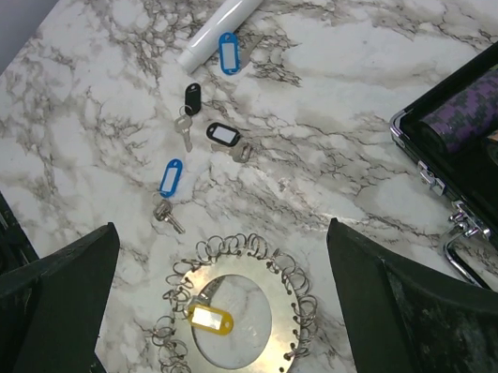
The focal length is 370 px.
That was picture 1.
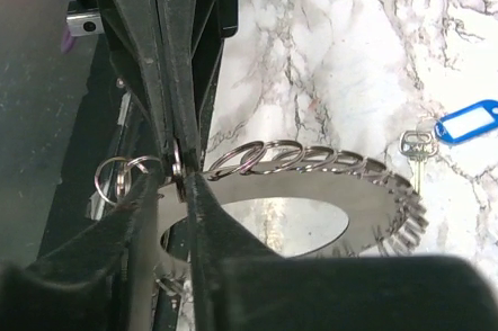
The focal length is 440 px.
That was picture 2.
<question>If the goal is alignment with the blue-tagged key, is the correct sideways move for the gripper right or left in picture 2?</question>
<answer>Right.</answer>
